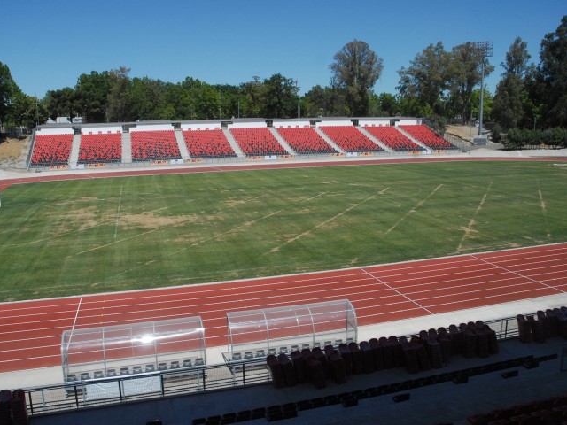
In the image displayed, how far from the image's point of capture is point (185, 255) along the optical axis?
22592 mm

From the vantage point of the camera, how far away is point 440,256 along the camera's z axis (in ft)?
72.3

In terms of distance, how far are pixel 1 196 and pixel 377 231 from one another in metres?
31.8

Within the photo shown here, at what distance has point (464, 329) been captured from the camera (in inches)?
465

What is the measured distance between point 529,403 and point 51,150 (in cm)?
6390

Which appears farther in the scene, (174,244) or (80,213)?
(80,213)

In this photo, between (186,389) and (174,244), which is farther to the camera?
(174,244)

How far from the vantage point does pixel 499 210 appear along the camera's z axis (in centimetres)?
3145

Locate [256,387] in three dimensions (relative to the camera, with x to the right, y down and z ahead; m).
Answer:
(-0.60, 3.86, 10.47)

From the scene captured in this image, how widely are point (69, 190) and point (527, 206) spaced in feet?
121

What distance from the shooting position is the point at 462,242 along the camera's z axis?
2417cm

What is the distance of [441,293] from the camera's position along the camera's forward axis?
58.7ft

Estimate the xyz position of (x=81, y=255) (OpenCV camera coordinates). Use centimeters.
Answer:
(-979, 209, 2284)

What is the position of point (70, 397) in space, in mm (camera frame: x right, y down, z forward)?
(-4735, 4124, 10446)

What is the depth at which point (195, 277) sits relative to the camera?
64.3ft

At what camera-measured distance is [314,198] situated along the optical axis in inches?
1426

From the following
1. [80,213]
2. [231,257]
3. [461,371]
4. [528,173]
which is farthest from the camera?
[528,173]

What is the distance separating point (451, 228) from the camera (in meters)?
26.7

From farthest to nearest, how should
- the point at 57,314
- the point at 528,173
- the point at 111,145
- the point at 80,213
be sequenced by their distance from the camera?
the point at 111,145 → the point at 528,173 → the point at 80,213 → the point at 57,314

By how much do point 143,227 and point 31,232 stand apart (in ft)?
20.7

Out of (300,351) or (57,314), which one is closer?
(300,351)

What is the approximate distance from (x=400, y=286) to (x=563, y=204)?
821 inches

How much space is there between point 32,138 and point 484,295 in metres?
67.6
